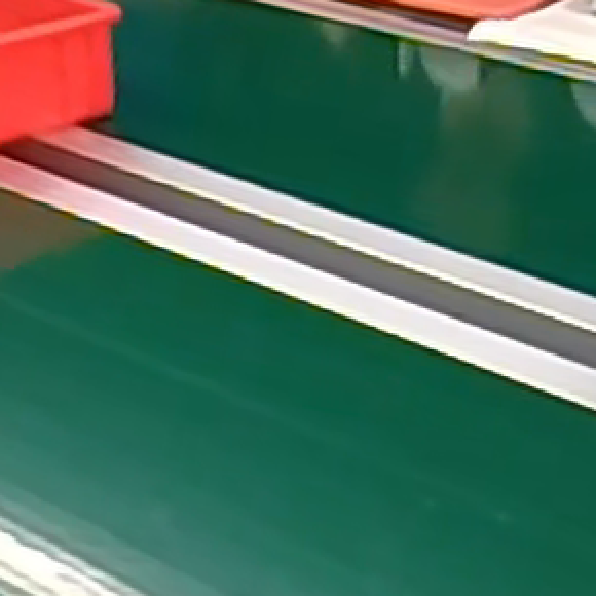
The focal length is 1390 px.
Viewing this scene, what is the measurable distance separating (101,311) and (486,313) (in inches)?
10.91

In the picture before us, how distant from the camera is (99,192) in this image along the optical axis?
1039 millimetres

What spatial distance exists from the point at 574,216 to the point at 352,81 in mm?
503

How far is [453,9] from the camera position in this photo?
1601mm

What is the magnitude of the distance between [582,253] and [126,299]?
0.859 m

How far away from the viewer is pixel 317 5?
1.656 m

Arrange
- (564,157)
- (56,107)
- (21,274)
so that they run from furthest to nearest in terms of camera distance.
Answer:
(564,157) > (56,107) > (21,274)

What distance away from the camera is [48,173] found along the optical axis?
3.509 ft

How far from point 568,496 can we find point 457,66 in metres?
1.096

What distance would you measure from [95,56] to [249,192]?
0.569 feet

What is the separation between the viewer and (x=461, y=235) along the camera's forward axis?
1.934 metres

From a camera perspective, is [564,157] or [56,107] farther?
[564,157]

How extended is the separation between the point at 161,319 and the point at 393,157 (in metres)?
1.205

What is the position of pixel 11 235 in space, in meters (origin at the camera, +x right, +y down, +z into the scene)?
(-0.206, -0.044, 1.048)

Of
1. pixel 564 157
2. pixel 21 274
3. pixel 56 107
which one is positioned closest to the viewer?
pixel 21 274

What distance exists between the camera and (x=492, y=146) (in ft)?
5.900

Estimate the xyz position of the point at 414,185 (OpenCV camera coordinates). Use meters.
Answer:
(0.176, -0.168, 2.118)

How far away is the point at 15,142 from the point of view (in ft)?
3.679

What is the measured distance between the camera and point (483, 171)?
183.5 centimetres

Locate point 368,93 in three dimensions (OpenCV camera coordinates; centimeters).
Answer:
(10.7, -30.1, 209.7)

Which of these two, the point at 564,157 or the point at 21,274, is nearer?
the point at 21,274

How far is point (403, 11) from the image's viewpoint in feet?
5.312
